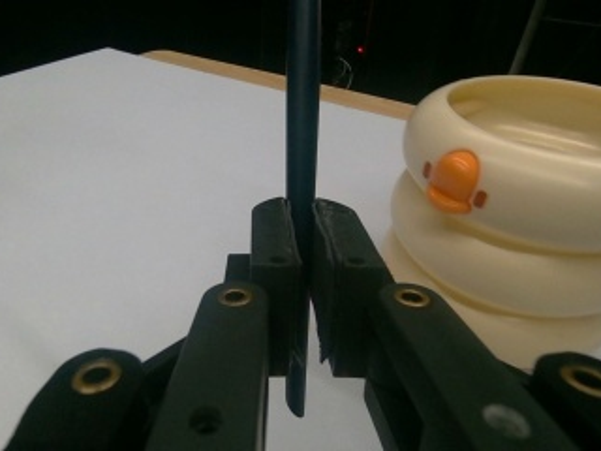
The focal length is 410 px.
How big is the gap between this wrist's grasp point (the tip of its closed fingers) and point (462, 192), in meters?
0.06

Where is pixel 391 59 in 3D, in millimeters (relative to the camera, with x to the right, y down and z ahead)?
(374, -692, 1727)

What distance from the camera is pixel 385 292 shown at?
0.238 ft

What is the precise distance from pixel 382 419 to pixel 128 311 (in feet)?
0.54

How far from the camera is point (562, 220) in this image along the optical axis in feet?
0.44

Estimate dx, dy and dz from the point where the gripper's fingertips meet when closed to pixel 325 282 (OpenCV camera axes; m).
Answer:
(0.005, 0.005, -0.031)

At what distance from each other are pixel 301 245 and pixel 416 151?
90mm

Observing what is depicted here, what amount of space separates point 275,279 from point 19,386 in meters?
0.16

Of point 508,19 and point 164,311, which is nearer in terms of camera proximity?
point 164,311

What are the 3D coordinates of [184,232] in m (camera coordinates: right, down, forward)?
(-0.073, 0.004, 0.253)

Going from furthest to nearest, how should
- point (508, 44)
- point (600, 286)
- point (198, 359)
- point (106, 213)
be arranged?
point (508, 44) > point (106, 213) > point (600, 286) > point (198, 359)

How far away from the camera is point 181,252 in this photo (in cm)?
23.7

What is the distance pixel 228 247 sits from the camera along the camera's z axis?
0.796 feet

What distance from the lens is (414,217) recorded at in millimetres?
173

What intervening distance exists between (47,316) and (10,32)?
3.853 feet

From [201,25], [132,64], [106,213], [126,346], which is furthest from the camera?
[201,25]

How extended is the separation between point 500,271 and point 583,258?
0.03m

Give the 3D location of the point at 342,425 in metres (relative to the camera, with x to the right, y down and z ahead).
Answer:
(0.016, 0.078, 0.161)

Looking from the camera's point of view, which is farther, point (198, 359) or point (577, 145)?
point (577, 145)

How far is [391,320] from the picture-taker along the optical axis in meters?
0.07

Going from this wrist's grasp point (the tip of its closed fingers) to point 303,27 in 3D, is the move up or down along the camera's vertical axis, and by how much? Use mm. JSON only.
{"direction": "up", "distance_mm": 46}

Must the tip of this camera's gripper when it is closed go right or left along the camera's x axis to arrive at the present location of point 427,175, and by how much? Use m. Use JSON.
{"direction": "right", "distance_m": 0.047}

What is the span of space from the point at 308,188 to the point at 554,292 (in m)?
0.11

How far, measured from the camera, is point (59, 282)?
21.2cm

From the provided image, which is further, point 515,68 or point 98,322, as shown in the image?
point 515,68

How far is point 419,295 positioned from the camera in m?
0.07

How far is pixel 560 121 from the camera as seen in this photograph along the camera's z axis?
0.20 m
